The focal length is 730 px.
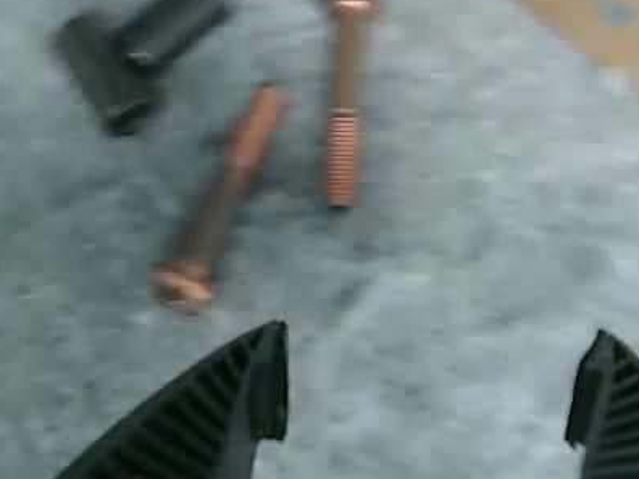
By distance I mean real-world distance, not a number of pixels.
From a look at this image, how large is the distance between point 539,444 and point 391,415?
42 mm

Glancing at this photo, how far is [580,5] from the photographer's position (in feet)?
0.724

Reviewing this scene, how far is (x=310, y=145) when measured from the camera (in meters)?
0.224

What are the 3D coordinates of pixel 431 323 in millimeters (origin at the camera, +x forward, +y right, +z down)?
(212, 33, 24)

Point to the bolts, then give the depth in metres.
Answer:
(225,199), 0.212 metres

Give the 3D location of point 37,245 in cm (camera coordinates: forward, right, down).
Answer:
(21.3, -8.1, 0.2)

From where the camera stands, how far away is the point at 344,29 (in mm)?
224

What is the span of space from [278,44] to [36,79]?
7.5 cm

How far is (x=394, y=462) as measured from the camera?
0.664 ft

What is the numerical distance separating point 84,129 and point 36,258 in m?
0.041

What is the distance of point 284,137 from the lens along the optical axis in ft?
0.736

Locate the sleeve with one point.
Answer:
(142,49)

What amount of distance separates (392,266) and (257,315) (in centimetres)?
4.2

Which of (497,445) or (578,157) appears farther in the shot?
(578,157)

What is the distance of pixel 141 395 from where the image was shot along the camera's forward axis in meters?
0.204

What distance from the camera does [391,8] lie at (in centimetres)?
23.7

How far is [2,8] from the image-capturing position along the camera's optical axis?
0.758 ft

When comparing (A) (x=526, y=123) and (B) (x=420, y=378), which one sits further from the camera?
(A) (x=526, y=123)
